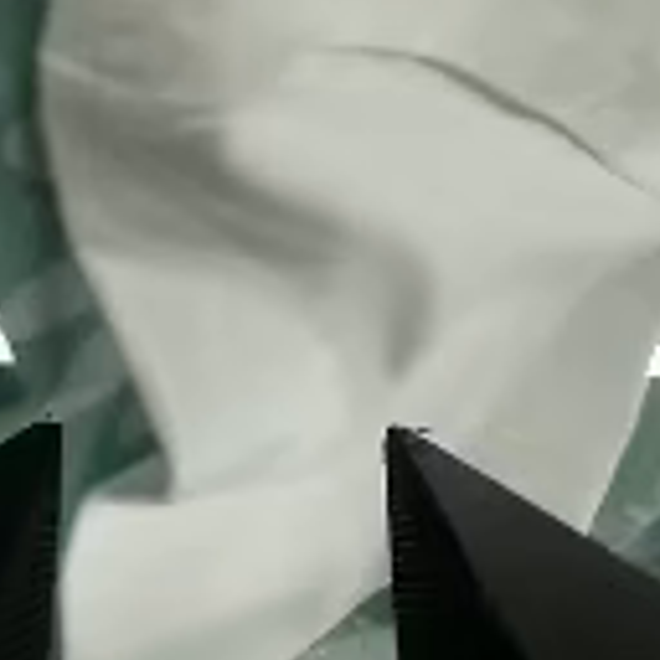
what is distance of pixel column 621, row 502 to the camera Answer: 45.4 centimeters.
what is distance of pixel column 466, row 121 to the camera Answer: 23.1 centimeters.
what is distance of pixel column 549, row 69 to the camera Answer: 23.4 centimeters.
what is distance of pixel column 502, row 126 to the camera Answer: 24.0 centimeters.
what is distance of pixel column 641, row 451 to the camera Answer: 43.2 centimeters.
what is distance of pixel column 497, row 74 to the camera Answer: 22.5 centimeters.
